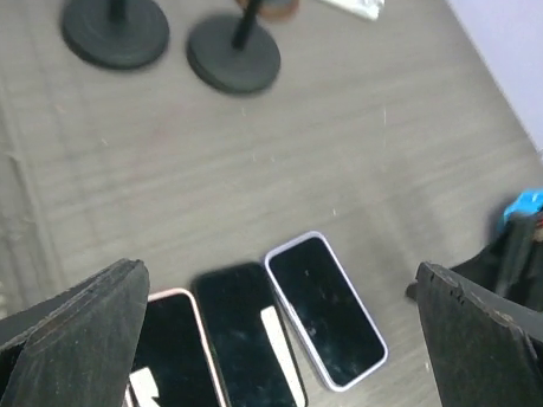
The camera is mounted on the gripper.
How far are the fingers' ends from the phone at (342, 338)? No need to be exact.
~332 millimeters

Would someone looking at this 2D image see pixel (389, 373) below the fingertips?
yes

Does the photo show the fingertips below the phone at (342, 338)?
no

